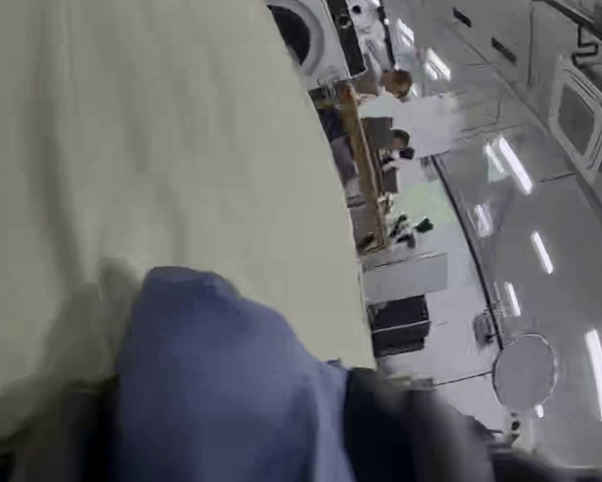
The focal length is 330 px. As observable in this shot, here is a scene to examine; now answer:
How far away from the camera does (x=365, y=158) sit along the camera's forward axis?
178.8cm

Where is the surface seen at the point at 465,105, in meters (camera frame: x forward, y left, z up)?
(6.160, -3.629, 2.817)

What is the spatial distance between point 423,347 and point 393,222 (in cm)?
233.0

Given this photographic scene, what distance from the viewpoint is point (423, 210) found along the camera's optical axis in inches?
223.34

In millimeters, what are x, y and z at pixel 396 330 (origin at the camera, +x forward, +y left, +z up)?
(5199, -1606, -1464)

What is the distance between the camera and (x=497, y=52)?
632.8cm

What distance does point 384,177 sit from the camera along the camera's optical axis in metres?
2.554

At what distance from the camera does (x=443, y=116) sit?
630.6 cm

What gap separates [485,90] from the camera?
6040 millimetres

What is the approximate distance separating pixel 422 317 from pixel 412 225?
1.564 metres

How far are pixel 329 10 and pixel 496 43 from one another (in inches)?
308.29

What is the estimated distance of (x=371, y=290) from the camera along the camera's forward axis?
5.116 m

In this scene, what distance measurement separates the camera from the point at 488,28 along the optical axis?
600.0 cm

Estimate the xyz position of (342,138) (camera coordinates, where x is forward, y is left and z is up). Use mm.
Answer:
(2467, -339, 796)

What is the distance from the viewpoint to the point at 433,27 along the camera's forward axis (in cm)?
698.0
